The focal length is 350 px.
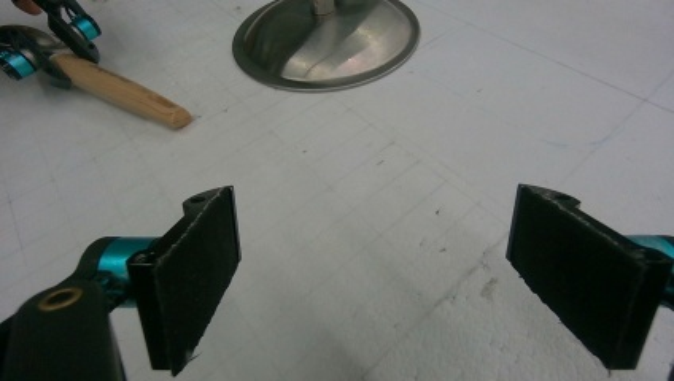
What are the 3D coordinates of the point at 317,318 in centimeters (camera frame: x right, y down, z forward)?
(-0.8, 5.3, 14.4)

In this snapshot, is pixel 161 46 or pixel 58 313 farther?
pixel 161 46

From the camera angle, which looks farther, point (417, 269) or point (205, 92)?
point (205, 92)

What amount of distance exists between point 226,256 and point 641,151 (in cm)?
21.5

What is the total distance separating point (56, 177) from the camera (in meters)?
0.203

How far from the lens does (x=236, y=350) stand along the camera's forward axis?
0.138 meters

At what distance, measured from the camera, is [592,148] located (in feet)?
0.608

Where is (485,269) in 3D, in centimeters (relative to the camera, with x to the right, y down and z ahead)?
(6.5, 3.5, 15.0)

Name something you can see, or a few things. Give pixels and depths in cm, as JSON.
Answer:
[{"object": "handle", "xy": [127, 89], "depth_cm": 22.7}]

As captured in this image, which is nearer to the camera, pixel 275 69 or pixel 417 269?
pixel 417 269

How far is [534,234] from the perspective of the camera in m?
0.090

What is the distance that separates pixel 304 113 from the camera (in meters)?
0.220

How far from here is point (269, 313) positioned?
14.6 centimetres

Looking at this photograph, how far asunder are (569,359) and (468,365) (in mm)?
38

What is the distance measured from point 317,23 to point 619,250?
25.2cm

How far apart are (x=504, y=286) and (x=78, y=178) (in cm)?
23.4

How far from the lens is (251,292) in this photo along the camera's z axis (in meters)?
0.152

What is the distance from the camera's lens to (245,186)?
18.8cm
